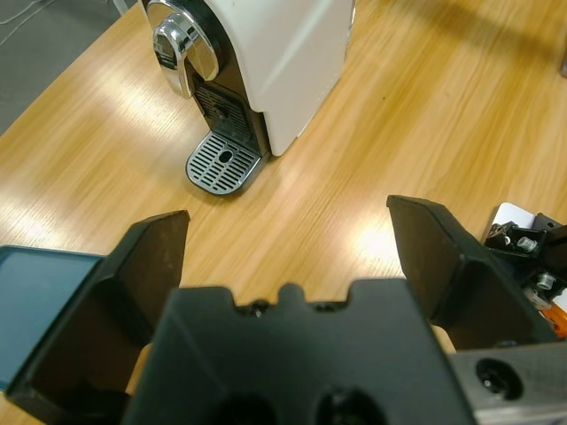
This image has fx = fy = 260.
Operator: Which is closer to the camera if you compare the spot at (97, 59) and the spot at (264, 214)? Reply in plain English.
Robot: Between the spot at (97, 59) and the spot at (264, 214), the one closer to the camera is the spot at (264, 214).
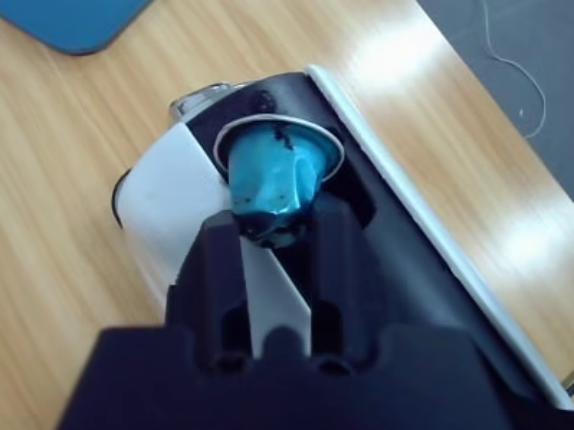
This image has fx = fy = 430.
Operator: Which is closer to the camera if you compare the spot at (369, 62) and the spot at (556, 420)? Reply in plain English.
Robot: Between the spot at (369, 62) and the spot at (556, 420), the one closer to the camera is the spot at (556, 420).
